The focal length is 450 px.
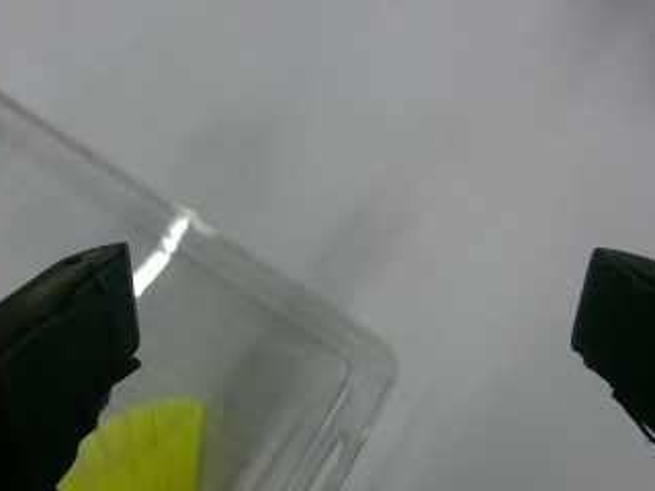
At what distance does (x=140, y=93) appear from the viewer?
9.99 inches

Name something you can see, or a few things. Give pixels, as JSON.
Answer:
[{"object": "clear tray", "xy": [289, 338]}]

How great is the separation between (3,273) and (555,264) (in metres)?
0.296

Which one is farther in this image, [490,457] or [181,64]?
[181,64]

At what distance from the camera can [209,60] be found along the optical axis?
0.263 metres

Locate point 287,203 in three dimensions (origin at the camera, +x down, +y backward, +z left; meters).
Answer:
(-0.023, -0.246, 0.022)

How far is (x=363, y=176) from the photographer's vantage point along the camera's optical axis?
9.98 inches

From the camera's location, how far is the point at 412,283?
24.2cm

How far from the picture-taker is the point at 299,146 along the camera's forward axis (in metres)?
0.255

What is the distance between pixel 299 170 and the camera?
251mm

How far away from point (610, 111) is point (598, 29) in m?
0.060

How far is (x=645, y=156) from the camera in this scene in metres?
0.275

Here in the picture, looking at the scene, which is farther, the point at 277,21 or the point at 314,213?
the point at 277,21

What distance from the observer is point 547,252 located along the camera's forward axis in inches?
9.97

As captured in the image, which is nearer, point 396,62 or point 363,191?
point 363,191

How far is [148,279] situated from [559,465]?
23.0 centimetres

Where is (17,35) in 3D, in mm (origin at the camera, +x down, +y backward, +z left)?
(-124, -255, 184)

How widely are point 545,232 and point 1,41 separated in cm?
33.5
